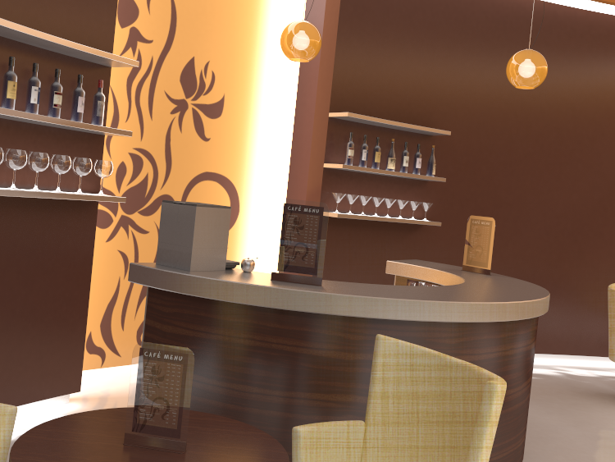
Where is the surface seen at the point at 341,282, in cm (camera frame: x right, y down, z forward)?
(18, 27, 385)

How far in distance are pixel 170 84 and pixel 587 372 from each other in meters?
5.09

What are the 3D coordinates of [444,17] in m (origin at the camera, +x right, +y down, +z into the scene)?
(1.33, -2.08, 7.02)

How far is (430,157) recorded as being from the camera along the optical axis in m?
6.93

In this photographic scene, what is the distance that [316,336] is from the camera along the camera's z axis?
345 cm

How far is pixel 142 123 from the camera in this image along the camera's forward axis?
19.2ft

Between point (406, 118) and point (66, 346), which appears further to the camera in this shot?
point (406, 118)

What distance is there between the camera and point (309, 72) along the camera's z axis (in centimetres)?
757

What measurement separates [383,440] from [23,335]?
2.52 meters

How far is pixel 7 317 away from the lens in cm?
427

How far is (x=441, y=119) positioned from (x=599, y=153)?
2.00 meters

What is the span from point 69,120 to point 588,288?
583cm

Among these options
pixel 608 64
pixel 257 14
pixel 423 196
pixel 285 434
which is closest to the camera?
pixel 285 434

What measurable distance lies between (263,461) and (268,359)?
1.12 metres

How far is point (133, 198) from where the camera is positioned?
5.88 metres

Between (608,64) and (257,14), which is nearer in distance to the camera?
(257,14)

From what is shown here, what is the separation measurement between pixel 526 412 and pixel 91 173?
3067 mm

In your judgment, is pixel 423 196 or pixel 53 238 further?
pixel 423 196

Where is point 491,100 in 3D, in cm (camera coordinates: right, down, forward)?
(188, -133, 737)

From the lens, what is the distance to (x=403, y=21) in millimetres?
6768

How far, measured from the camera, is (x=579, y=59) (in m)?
7.69

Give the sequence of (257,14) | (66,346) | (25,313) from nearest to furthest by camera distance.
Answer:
(25,313), (66,346), (257,14)

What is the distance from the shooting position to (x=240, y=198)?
6.72 meters
